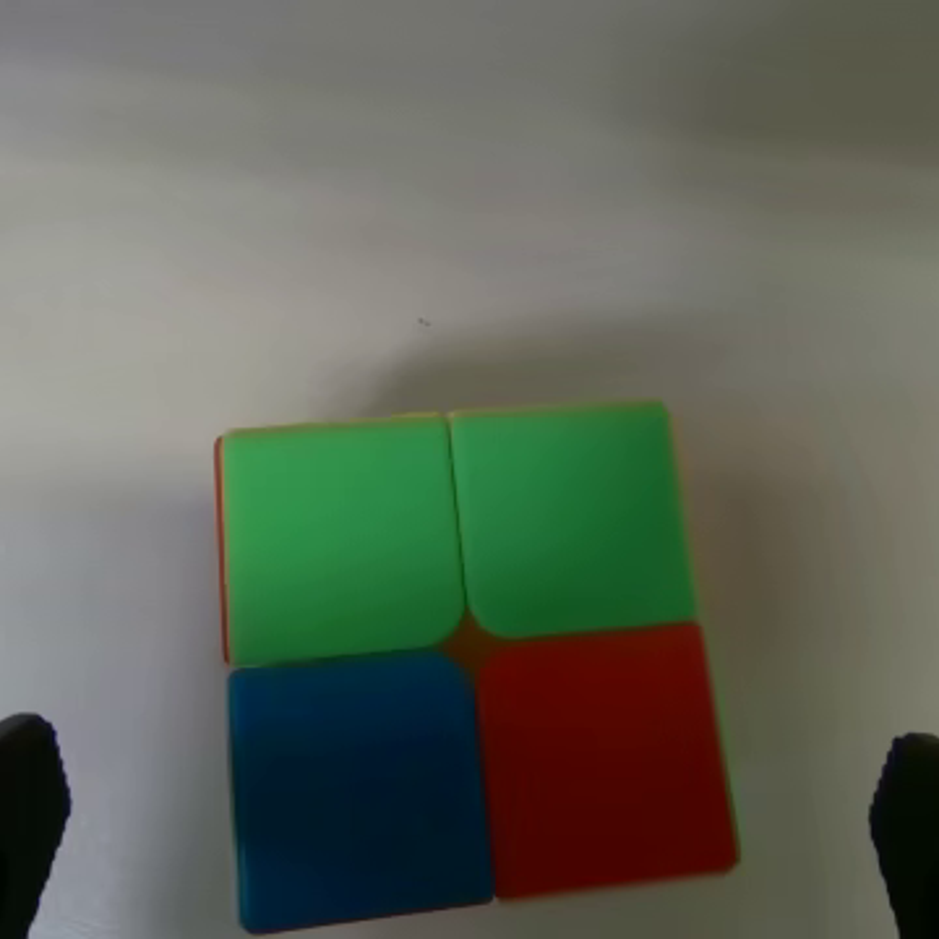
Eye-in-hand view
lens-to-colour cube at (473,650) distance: 96 mm
